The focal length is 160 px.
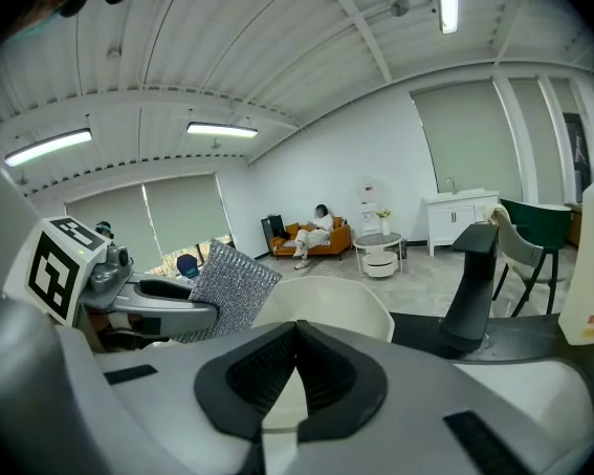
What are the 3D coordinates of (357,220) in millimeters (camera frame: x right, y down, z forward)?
(1119, -313, 2805)

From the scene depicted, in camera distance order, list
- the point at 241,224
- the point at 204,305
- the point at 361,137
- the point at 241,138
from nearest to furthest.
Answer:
the point at 204,305 → the point at 361,137 → the point at 241,138 → the point at 241,224

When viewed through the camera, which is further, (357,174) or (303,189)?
(303,189)

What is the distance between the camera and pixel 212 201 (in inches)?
137.82

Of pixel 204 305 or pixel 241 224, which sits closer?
pixel 204 305

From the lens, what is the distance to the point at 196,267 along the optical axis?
2906 mm

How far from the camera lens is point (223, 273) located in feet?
0.517

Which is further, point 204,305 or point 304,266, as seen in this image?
point 304,266

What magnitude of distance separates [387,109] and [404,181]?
122.0 centimetres

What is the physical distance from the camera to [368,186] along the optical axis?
2339 millimetres

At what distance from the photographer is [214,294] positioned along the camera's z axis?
152mm

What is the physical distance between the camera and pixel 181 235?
3.009 metres

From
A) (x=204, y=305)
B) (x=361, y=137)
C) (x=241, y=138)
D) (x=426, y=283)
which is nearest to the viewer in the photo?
(x=204, y=305)

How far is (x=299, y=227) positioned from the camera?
358.3cm

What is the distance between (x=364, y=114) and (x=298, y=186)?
1885 millimetres

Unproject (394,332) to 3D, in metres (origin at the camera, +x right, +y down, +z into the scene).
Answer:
(0.180, 0.175, 0.236)

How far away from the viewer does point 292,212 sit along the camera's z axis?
367.6 centimetres

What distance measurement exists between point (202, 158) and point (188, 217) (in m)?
1.414

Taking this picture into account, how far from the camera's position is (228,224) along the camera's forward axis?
3729 millimetres

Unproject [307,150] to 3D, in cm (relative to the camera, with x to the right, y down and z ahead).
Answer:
(21.1, -177.8, 301.1)

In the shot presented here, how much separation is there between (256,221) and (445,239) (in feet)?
13.190

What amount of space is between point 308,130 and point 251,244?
3.017m

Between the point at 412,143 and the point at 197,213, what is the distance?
170.45 inches
